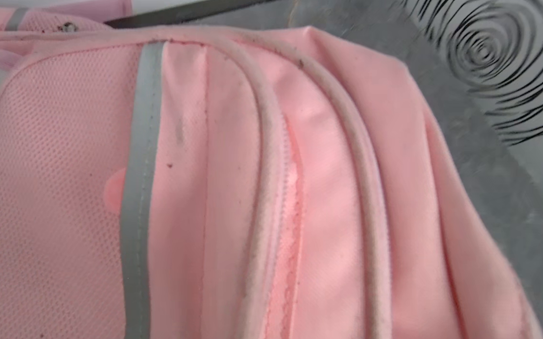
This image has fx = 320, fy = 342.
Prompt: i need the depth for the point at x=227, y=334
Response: 8.9cm

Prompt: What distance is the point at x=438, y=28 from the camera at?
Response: 60.3cm

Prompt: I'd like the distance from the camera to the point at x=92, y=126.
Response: 13.8cm

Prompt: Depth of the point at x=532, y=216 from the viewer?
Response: 48.1cm

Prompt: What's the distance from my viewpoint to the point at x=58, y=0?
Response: 31.3cm

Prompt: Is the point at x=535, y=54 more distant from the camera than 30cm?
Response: yes

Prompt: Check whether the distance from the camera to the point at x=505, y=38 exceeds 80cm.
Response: no

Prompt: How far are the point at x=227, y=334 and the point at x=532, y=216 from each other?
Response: 53.3cm

